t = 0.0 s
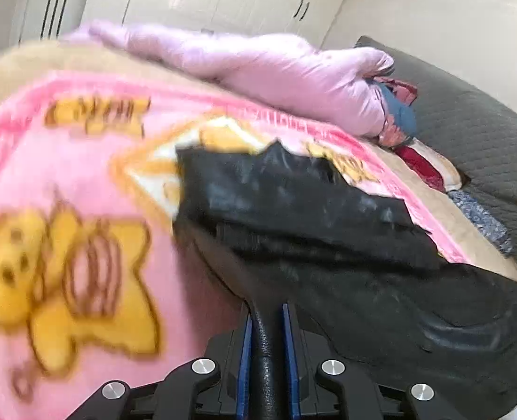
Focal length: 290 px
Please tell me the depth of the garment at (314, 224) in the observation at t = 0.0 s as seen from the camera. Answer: Approximately 35.3 cm.
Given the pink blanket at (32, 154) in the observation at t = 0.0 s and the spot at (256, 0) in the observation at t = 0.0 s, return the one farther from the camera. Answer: The spot at (256, 0) in the observation at t = 0.0 s.
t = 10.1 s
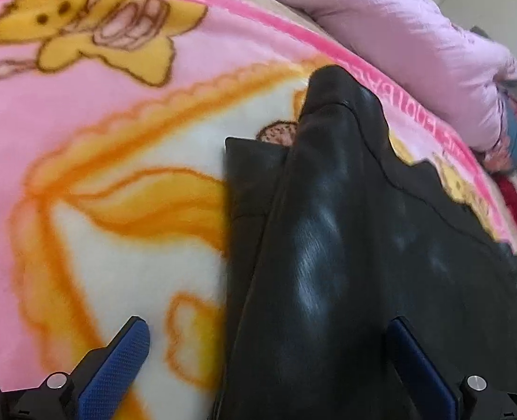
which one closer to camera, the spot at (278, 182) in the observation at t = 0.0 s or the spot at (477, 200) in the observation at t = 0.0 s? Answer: The spot at (278, 182) in the observation at t = 0.0 s.
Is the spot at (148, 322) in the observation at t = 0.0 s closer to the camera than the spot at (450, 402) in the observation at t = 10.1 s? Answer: No.
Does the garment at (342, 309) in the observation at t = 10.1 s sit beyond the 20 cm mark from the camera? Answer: No.
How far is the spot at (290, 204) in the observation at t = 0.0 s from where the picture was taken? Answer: Approximately 37.0 cm.
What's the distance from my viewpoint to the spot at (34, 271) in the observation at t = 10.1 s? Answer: Approximately 8.7 cm.
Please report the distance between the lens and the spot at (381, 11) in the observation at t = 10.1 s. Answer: Approximately 53.1 cm.
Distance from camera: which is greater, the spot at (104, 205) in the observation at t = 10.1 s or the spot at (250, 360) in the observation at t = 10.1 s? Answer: The spot at (104, 205) in the observation at t = 10.1 s.
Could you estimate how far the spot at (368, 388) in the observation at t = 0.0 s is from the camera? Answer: Approximately 6.2 cm.
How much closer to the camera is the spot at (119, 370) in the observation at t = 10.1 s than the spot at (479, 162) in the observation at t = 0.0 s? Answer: 109.1 cm.
